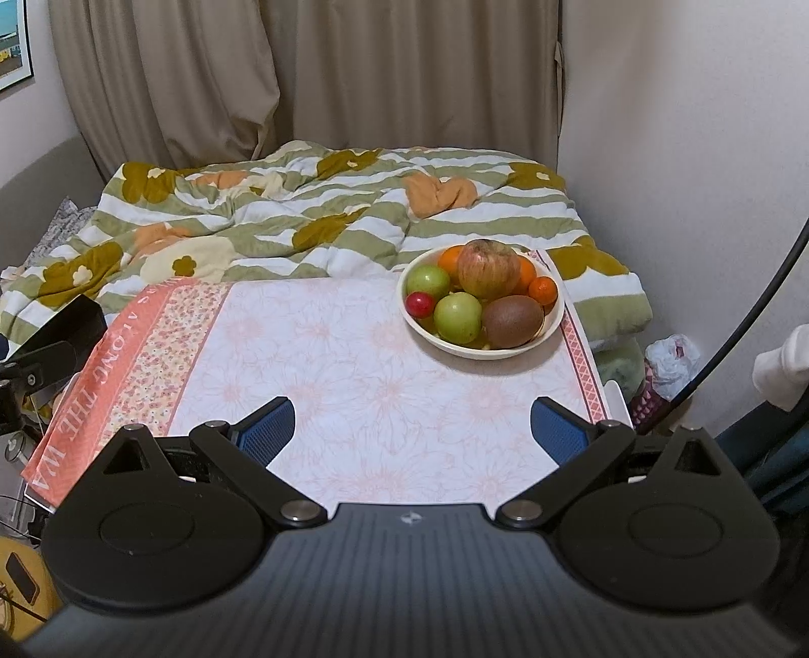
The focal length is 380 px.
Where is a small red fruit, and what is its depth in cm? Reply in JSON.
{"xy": [420, 304], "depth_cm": 40.9}
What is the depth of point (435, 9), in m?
1.061
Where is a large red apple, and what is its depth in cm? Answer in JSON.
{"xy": [488, 269], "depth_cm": 38.3}
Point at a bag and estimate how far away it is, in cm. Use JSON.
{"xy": [670, 362], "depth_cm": 69.3}
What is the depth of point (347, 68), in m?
1.241
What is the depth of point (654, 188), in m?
0.784
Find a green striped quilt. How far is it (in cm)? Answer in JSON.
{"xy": [304, 228], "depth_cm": 92.8}
